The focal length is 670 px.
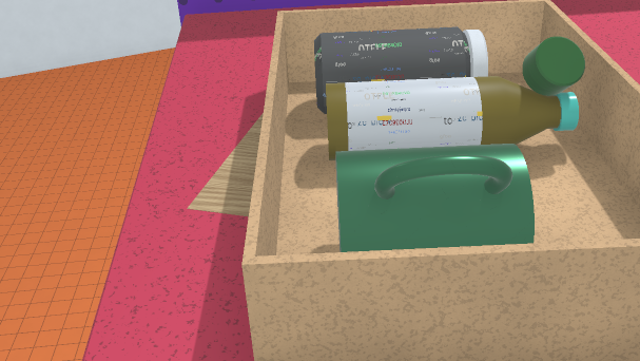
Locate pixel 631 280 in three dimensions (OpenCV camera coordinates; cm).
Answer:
(14.9, 4.8, 32.1)

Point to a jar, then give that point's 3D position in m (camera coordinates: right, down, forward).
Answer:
[398,56], at (0.065, -0.104, 0.557)

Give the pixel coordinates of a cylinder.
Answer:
(554, 65)

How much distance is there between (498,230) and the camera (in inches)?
14.29

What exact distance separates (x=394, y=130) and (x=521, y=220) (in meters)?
0.156

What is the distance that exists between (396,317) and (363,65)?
0.912 feet

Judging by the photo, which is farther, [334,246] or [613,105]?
[613,105]

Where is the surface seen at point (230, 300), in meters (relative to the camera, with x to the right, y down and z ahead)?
(-0.053, 0.071, 0.405)

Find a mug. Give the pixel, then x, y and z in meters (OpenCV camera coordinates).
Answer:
[433, 198], at (0.062, 0.010, 0.363)

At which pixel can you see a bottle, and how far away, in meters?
(441, 113), 0.493 meters

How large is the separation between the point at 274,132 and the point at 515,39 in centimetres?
30.6

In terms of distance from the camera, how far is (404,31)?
0.575 metres

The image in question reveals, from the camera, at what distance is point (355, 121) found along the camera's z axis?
49.4cm

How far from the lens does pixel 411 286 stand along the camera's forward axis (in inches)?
12.66

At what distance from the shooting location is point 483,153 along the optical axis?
14.95 inches

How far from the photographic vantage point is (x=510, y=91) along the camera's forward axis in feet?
1.637

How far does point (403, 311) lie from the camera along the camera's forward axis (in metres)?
0.330

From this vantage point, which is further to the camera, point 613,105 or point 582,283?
point 613,105

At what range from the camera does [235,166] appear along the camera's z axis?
0.538 m

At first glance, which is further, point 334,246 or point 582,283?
point 334,246

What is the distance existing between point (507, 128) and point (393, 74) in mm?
112
